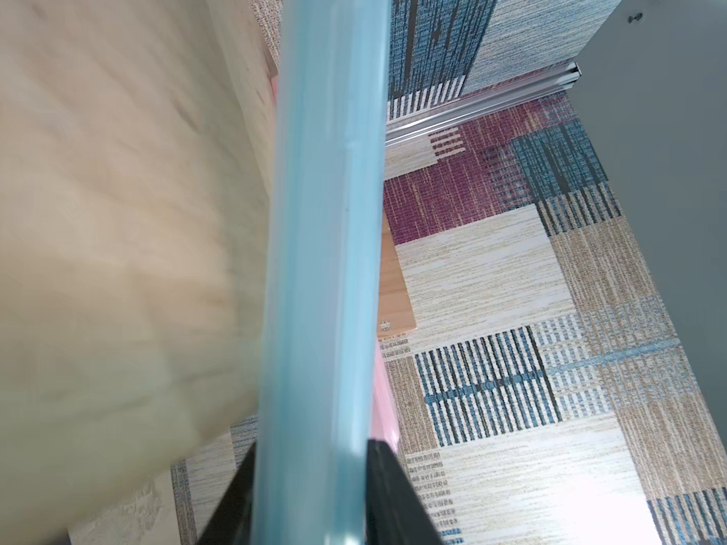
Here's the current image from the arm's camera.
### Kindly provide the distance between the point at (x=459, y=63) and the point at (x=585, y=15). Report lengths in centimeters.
~19.5 centimeters

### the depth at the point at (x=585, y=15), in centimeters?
~58.0 centimeters

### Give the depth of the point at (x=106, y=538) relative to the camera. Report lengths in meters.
~0.458 meters

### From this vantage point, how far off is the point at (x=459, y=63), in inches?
~23.4 inches

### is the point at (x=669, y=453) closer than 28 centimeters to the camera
no

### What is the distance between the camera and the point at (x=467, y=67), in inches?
~24.2 inches

